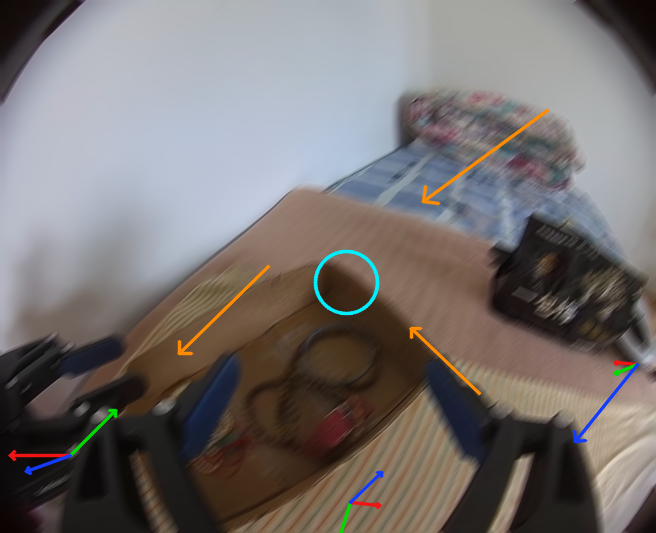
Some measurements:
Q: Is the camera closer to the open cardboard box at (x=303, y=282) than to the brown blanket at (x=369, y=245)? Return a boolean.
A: True
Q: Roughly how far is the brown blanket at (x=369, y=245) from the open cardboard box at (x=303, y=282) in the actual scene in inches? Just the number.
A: 6.5
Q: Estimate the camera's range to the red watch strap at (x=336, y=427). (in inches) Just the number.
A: 6.2
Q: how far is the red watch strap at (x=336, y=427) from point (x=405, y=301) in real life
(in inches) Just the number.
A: 7.9
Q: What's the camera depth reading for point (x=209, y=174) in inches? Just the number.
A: 13.4
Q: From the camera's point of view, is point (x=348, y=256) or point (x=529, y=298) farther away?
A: point (x=348, y=256)
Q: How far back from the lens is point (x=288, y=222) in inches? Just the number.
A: 17.8
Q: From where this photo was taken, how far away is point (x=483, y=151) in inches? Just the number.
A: 28.8
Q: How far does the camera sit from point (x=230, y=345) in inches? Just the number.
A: 10.0
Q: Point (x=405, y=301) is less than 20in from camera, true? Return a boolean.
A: True
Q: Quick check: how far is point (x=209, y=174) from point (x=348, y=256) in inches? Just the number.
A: 10.3
